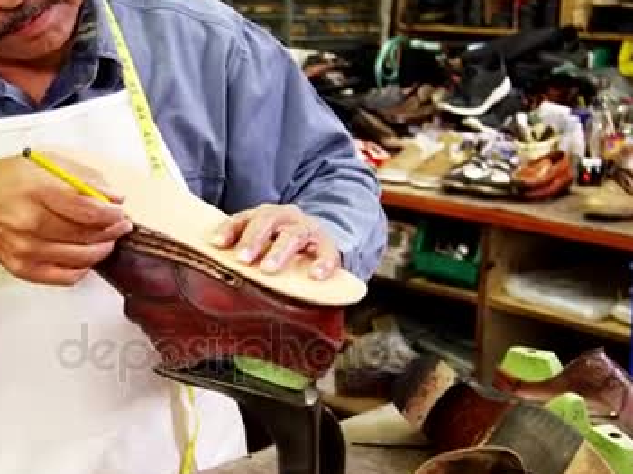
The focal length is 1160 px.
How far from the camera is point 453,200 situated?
3.01 metres

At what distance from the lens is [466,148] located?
3214 millimetres

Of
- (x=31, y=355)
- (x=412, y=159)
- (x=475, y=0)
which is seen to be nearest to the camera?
(x=31, y=355)

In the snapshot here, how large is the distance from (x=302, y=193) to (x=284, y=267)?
1.11 feet

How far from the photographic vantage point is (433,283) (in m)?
3.18

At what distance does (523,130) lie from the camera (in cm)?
320

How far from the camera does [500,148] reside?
3.11 m

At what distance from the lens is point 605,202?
2.77 metres

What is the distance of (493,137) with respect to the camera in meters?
3.18

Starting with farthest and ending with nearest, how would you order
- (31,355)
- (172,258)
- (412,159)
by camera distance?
(412,159) → (31,355) → (172,258)

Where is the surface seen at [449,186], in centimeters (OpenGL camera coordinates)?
(35, 13, -306)

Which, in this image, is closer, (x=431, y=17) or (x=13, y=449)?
(x=13, y=449)

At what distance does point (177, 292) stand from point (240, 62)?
42 centimetres

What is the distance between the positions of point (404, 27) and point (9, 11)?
4.67 metres

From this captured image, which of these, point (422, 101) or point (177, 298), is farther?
point (422, 101)

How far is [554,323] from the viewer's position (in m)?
2.97

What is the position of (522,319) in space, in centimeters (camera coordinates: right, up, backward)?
(54, -22, -309)

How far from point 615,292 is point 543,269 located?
0.72 ft

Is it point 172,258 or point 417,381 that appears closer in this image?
point 172,258

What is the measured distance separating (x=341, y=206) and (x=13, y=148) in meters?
0.37

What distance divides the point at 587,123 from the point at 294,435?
2.39 m

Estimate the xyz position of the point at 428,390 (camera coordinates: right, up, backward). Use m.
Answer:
(0.12, -0.17, -1.31)

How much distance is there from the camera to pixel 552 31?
3.86 m
